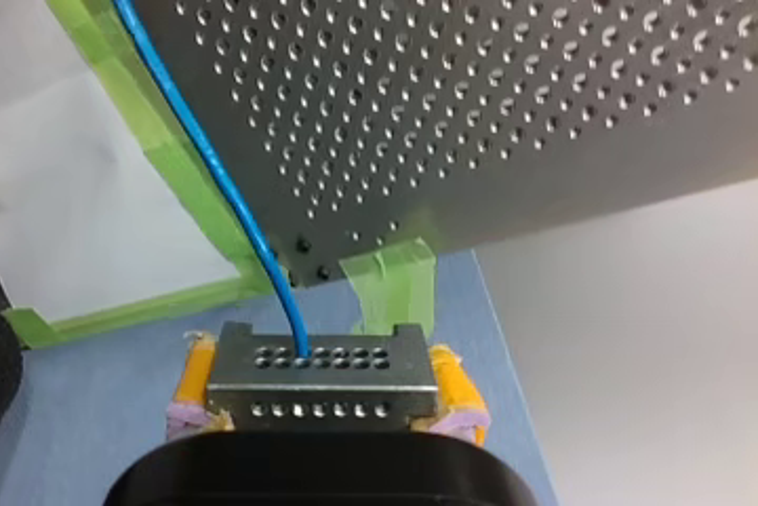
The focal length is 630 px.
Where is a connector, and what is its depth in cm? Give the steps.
Position in the image: (318, 370)
Opposite edges: (209, 375), (434, 375)
Apparent size = 434 − 209 = 225 px
Actual size ≈ 4.0 cm
Distance from the camera = focal length × actual size ÷ apparent size = 630 × 4.0 ÷ 225 = 11.2 cm
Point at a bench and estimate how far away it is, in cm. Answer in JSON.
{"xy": [500, 95], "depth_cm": 36.6}
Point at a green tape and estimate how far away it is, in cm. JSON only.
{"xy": [165, 159], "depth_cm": 45.1}
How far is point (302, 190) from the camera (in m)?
0.444
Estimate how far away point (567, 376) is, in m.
0.727
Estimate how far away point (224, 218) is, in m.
0.479
